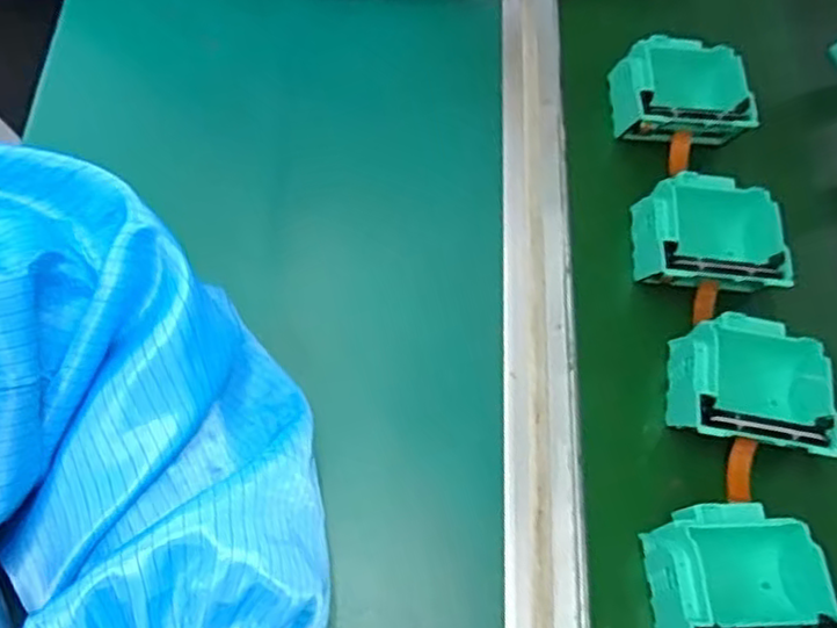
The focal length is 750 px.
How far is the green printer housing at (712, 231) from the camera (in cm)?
44.4
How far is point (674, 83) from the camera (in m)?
0.467
